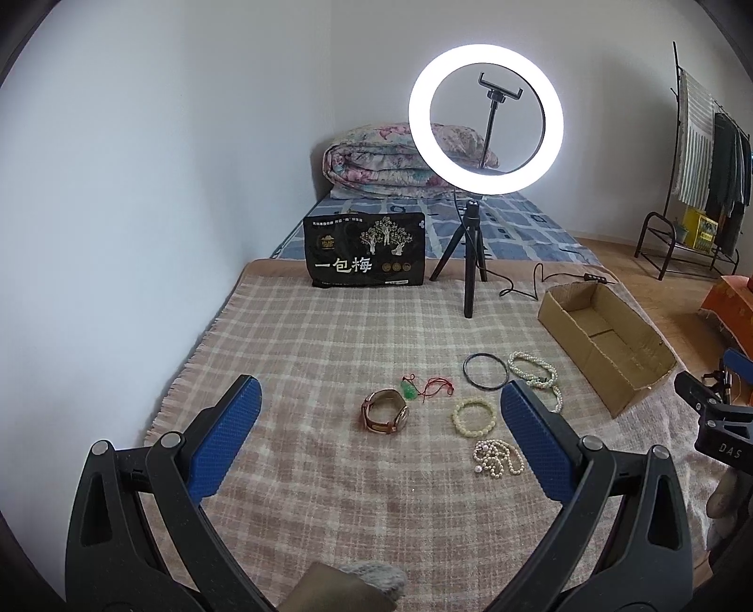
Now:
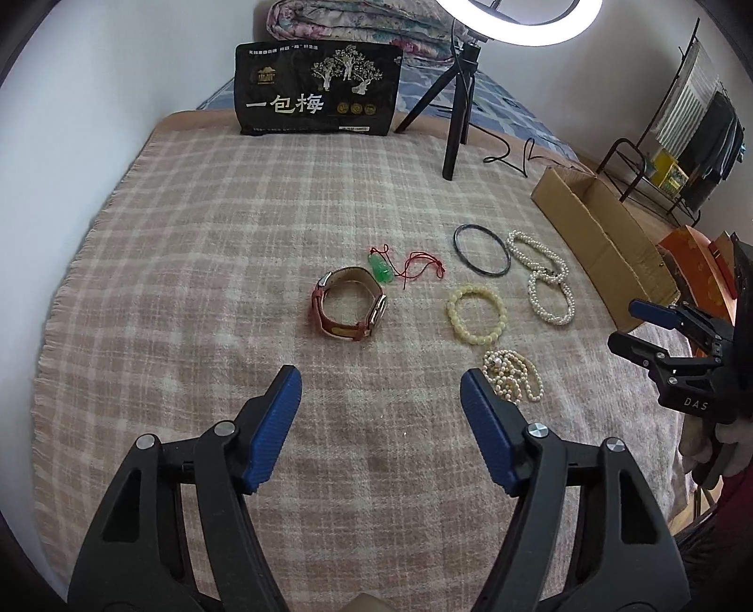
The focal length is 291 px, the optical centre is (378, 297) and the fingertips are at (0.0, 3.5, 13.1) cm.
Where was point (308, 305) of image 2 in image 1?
[359, 412]
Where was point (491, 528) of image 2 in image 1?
[472, 561]
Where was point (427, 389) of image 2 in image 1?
[431, 464]
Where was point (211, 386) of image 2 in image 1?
[293, 454]
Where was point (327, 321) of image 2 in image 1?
[370, 421]
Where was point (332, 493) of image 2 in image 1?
[360, 521]
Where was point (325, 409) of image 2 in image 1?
[363, 471]
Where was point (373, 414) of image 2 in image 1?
[393, 476]
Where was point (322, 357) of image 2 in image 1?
[365, 442]
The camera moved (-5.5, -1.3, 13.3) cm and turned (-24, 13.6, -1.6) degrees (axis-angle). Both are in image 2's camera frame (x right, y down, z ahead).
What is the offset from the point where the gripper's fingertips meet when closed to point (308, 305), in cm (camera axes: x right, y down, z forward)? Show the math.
Same point in image 1: (359, 412)
Lens distortion: too large to triangulate
Depth by eye ~ 22.6 cm
Right of the camera = (x - centre x) * depth / focal length = (308 - 378) * 22.6 / 291 = -5.4 cm
Down from the camera = (y - centre y) * depth / focal length = (305 - 297) * 22.6 / 291 = 0.6 cm
From the fingertips = (right, down, depth) - fingertips = (-5.4, 0.6, 22.6) - (0.0, 3.5, 13.1) = (-5.4, -2.9, 9.5) cm
Would the fingertips close on that exact spot? no
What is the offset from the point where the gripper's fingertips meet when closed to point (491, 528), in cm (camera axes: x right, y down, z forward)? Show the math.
Same point in image 1: (472, 561)
Lens distortion: too large to triangulate
Depth by eye ~ 15.3 cm
Right of the camera ~ 8.5 cm
Down from the camera ~ 17.3 cm
From the fingertips = (right, down, depth) - fingertips = (8.5, 17.3, 15.3) - (0.0, 3.5, 13.1) = (8.5, 13.8, 2.2) cm
Would the fingertips close on that exact spot? no
